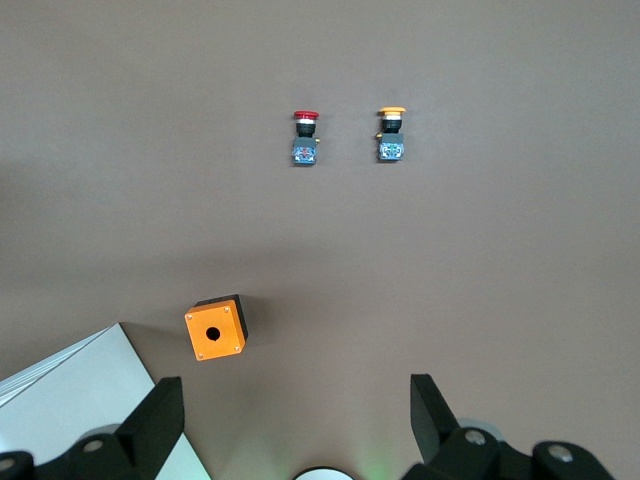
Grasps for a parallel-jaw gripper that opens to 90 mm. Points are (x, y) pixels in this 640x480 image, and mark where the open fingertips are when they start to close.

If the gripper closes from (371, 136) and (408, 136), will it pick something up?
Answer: Yes

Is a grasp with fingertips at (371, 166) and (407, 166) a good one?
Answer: No

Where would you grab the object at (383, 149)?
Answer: [[372, 134], [407, 135]]

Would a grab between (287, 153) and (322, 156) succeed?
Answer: Yes

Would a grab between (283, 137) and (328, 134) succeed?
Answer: Yes

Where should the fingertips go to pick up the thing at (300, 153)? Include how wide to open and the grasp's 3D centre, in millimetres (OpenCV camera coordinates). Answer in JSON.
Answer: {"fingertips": [[289, 137], [323, 139]], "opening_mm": 51, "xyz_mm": [-24, -159, 595]}

